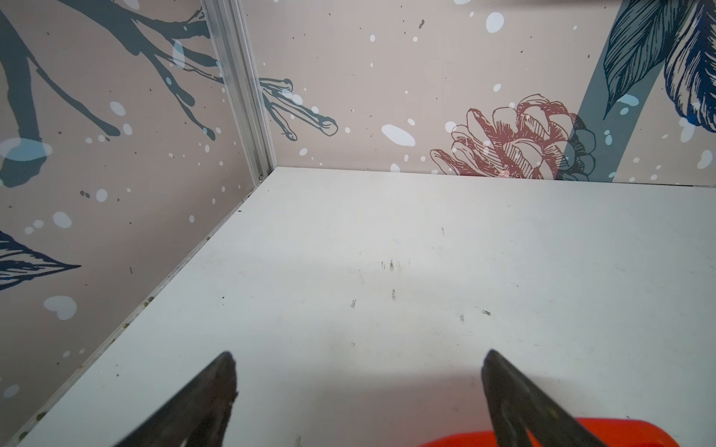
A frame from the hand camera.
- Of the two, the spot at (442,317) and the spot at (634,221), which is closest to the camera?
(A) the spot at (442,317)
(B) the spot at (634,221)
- (A)
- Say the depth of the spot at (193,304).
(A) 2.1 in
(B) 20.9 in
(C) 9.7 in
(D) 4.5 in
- (C)
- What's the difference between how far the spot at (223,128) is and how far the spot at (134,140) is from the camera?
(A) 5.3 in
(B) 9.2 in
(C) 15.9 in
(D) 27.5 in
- (A)
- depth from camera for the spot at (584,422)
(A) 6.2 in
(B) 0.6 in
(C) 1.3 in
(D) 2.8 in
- (A)
